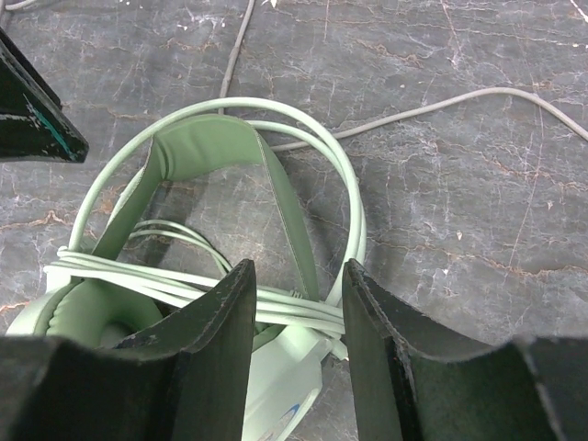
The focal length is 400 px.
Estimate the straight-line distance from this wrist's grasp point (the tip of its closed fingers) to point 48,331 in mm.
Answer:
118

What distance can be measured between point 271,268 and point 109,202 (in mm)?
132

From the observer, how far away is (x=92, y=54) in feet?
1.066

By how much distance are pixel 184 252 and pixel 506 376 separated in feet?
0.842

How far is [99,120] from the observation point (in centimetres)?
31.0

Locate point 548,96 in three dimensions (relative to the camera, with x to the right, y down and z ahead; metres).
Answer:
(0.166, -0.081, 0.253)

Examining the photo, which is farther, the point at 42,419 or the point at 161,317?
the point at 161,317

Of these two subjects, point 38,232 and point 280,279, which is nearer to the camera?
point 280,279

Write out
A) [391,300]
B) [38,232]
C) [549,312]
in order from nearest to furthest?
[391,300] → [549,312] → [38,232]

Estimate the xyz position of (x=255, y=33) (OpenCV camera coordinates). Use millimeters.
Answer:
(-29, -142, 302)

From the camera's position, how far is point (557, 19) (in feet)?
0.864

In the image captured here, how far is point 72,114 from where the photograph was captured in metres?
0.316

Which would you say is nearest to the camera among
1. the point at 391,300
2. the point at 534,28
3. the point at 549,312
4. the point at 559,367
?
the point at 559,367

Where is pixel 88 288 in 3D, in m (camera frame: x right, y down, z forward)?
(-0.103, 0.034, 0.200)

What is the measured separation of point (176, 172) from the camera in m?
0.271

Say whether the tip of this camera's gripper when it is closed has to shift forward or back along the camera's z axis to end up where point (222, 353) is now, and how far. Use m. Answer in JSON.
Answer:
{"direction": "back", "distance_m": 0.066}

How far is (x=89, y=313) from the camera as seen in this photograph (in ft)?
0.632

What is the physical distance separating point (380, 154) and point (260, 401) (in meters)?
0.173

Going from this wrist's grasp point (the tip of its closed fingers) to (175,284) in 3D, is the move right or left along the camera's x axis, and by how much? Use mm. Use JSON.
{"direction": "left", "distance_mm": 59}

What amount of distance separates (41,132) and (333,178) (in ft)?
0.550

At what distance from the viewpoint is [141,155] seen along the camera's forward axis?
0.972ft

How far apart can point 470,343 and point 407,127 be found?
0.700 ft

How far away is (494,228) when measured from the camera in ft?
0.793

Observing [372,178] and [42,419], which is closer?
[42,419]

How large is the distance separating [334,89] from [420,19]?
80 millimetres

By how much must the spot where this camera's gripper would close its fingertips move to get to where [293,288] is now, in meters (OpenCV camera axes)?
(-0.002, 0.026, 0.106)

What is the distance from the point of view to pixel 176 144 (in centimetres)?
25.3
